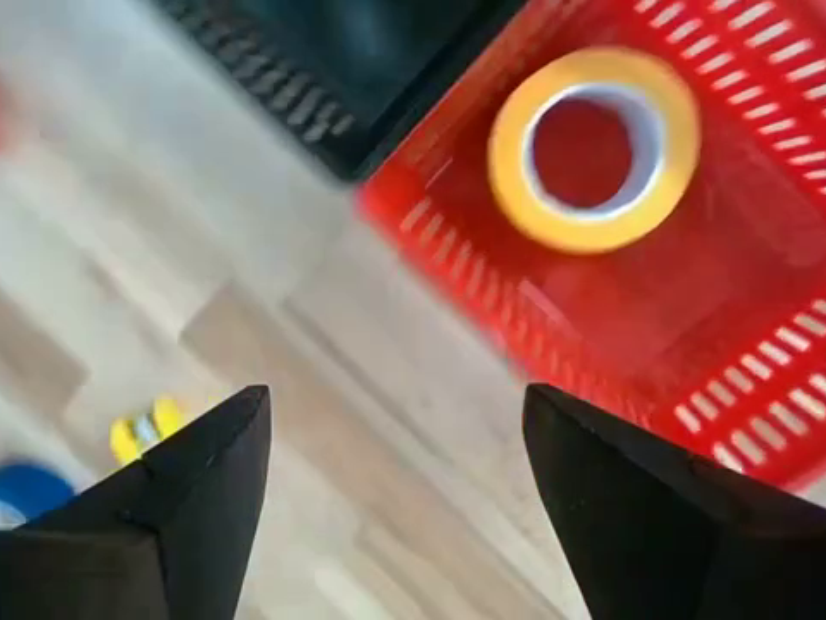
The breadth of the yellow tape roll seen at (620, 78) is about 63 mm.
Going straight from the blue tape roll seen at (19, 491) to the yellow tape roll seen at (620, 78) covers 298 mm.
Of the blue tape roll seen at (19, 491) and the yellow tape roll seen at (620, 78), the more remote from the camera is the blue tape roll.
